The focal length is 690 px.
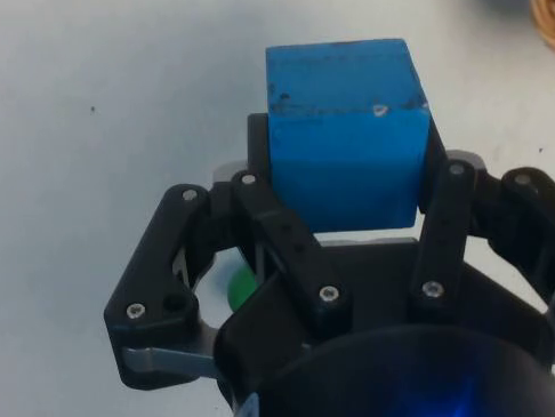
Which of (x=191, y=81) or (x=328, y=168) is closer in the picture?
(x=328, y=168)

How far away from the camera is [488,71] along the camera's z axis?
37.4 centimetres

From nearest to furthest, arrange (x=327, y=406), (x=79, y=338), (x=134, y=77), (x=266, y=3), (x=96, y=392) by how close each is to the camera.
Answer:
(x=327, y=406)
(x=266, y=3)
(x=134, y=77)
(x=79, y=338)
(x=96, y=392)

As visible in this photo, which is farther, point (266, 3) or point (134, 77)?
point (134, 77)

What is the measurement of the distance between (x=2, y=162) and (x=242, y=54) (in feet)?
0.52

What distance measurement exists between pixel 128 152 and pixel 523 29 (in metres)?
0.22

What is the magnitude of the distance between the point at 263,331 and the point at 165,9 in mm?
255

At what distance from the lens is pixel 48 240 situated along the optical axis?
0.45m

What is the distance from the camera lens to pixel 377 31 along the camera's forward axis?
1.181 ft

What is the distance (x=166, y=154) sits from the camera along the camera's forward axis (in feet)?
1.33

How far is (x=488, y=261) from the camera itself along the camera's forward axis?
460mm

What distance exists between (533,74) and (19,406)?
0.45m

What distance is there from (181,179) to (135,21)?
0.10 m

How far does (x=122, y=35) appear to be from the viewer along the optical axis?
0.36m

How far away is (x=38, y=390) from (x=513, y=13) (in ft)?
1.43

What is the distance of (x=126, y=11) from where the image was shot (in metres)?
0.35

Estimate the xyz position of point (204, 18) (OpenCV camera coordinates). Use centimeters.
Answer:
(-3.7, -9.5, 35.5)

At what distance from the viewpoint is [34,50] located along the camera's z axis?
0.37 meters

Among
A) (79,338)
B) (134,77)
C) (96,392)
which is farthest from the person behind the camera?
(96,392)

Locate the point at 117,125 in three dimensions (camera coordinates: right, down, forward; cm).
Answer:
(-9.1, -4.7, 39.4)

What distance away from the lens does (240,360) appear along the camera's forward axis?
0.13 m

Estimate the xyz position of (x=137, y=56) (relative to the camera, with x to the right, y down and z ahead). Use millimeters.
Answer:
(-74, -80, 368)

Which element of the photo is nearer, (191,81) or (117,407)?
(191,81)
